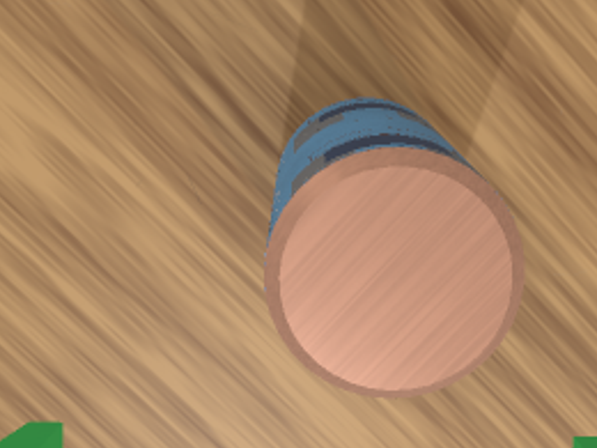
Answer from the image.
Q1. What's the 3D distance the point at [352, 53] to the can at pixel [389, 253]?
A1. 129 mm

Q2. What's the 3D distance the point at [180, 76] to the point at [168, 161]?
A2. 32 mm

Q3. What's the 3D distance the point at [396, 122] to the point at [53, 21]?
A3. 139 mm

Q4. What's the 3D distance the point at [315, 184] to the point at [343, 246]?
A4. 17 mm

